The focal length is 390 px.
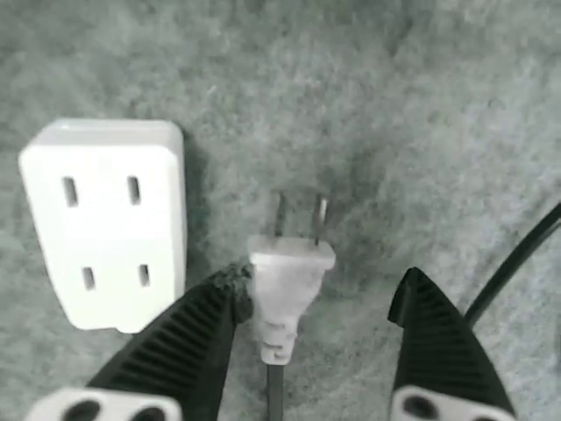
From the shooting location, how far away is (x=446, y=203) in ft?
0.399

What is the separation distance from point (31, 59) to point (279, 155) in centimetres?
6.1

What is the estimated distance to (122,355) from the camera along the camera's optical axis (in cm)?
8.4

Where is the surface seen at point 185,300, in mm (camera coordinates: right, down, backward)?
(-27, 23, -103)

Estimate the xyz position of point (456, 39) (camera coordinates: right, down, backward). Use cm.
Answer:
(4.3, -4.4, -10.2)

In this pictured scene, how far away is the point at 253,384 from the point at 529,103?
12.5cm

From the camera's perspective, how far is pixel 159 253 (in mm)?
97

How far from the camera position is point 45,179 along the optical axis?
0.275ft

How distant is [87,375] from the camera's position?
125 mm

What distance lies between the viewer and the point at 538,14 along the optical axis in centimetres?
10.3

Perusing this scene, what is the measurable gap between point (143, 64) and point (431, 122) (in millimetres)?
76

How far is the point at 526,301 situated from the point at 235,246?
110mm

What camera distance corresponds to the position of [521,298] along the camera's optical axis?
14.5cm

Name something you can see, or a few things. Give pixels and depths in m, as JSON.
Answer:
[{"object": "white outlet block", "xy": [106, 224], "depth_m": 0.091}, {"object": "small white two-prong plug", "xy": [285, 290], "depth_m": 0.110}]

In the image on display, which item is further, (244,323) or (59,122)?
(244,323)

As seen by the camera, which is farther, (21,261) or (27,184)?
(21,261)

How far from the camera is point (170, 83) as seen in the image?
9.5cm

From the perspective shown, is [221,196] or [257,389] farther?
[257,389]
